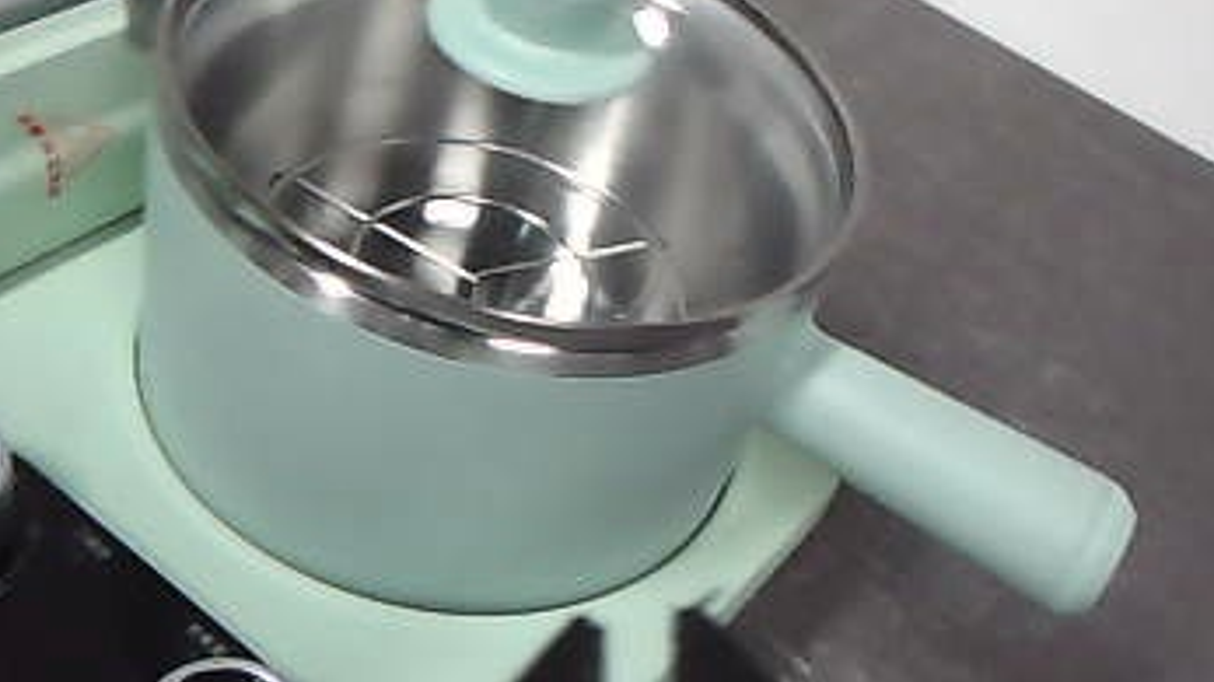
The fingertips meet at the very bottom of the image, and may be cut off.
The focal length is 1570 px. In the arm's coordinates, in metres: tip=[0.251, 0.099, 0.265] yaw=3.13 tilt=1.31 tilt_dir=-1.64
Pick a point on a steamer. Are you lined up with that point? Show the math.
Steamer: at (435, 438)
Spot straight below the gripper: below the picture
Gap right in the picture ≈ -0.012 m
Gap up in the picture ≈ 0.155 m
Picture right, in the arm's axes = (cos(yaw), sin(yaw)) = (cos(3.13), sin(3.13)) = (-1.000, 0.012)
Picture up, in the arm's axes = (-sin(yaw), cos(yaw)) = (-0.012, -1.000)
Move = gap right * picture right + gap up * picture up = -0.012 * (-1.000, 0.012) + 0.155 * (-0.012, -1.000) = (0.010, -0.155) m
New position = tip + move = (0.251, 0.099) + (0.010, -0.155) = (0.261, -0.056) m
Length of the move = sqrt(0.010^2 + (-0.155)^2) = 0.155 m
Lined up (within 0.02 m)? 0.155 >= 0.02, so no
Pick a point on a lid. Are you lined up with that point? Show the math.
Lid: at (505, 138)
Spot straight below the gripper: below the picture
Gap right in the picture ≈ -0.006 m
Gap up in the picture ≈ 0.268 m
Picture right, in the arm's axes = (cos(yaw), sin(yaw)) = (cos(3.13), sin(3.13)) = (-1.000, 0.012)
Picture up, in the arm's axes = (-sin(yaw), cos(yaw)) = (-0.012, -1.000)
Move = gap right * picture right + gap up * picture up = -0.006 * (-1.000, 0.012) + 0.268 * (-0.012, -1.000) = (0.003, -0.268) m
New position = tip + move = (0.251, 0.099) + (0.003, -0.268) = (0.254, -0.169) m
Length of the move = sqrt(0.003^2 + (-0.268)^2) = 0.268 m
Lined up (within 0.02 m)? 0.268 >= 0.02, so no
